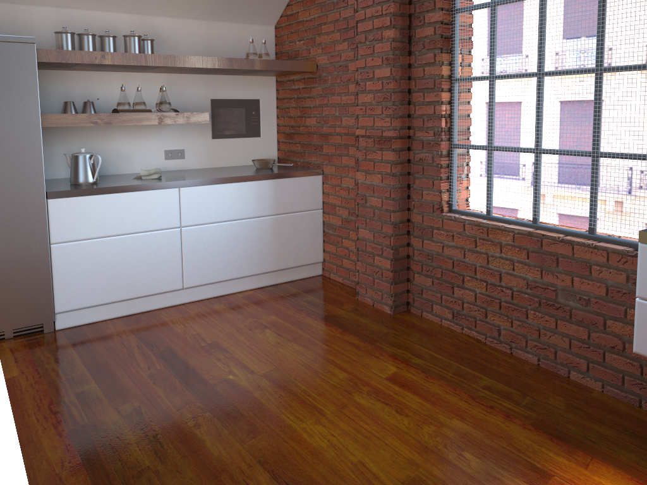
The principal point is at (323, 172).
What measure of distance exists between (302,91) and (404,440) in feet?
9.73

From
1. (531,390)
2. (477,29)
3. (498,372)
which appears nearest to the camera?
(531,390)

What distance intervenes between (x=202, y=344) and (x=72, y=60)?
187cm

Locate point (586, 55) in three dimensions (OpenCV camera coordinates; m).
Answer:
(2.84, -1.27, 6.00)

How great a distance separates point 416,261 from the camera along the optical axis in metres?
3.61

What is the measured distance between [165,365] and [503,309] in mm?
1840

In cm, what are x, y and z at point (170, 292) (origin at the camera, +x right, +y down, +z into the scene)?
(-105, 82, 381)

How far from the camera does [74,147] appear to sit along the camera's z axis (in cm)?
404

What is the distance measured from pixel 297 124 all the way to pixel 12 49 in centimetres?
222

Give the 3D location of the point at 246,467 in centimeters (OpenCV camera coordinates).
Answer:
(-29, 111, 209)

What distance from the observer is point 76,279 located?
11.3 ft

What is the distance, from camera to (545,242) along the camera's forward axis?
9.18 ft

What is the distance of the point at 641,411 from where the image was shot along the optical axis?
7.99 feet

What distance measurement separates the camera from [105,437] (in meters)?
2.28

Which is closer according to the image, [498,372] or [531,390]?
[531,390]

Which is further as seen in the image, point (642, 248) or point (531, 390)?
point (531, 390)

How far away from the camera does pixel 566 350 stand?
9.05ft

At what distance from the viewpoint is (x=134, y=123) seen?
3.62m

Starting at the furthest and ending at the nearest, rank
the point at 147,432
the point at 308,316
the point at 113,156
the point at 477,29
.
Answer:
the point at 477,29
the point at 113,156
the point at 308,316
the point at 147,432

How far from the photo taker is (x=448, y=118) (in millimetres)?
3363

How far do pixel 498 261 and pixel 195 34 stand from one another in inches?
115

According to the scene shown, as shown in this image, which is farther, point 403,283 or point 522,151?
point 403,283

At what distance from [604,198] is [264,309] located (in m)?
4.15
